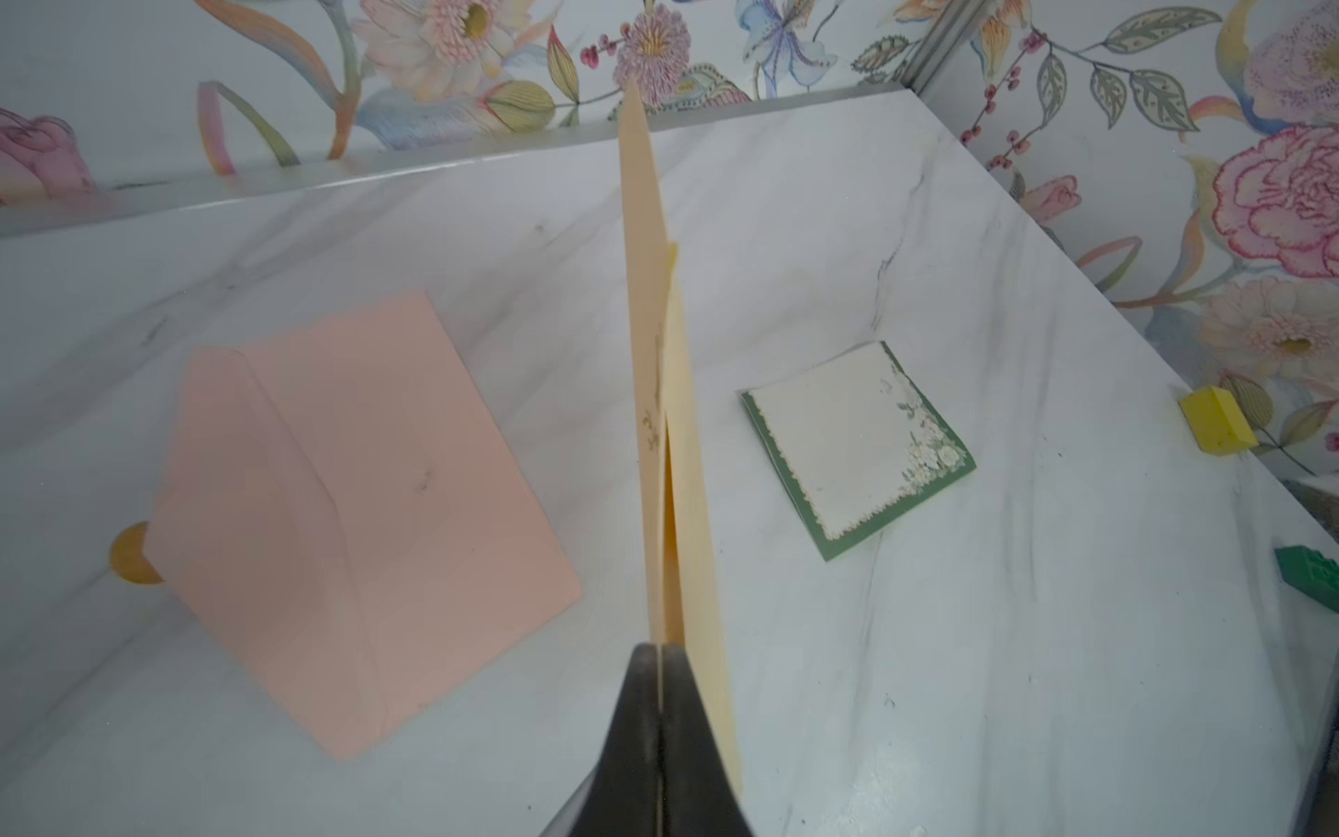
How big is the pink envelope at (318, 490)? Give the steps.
Physical size ≈ 21.8 cm
Opposite edges: (238, 347), (436, 699)
Size in pixels = √((436 − 238)² + (699 − 347)²) = 404 px
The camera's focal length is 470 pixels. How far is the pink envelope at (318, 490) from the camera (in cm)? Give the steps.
Depth = focal length × physical size ÷ size in pixels = 470 × 21.8 ÷ 404 = 25.4 cm
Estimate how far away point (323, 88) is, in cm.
33.2
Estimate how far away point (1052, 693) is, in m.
0.32
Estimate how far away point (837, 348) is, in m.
0.41
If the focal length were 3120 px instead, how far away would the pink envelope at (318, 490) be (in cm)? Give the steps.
Depth = focal length × physical size ÷ size in pixels = 3120 × 21.8 ÷ 404 = 168.4 cm
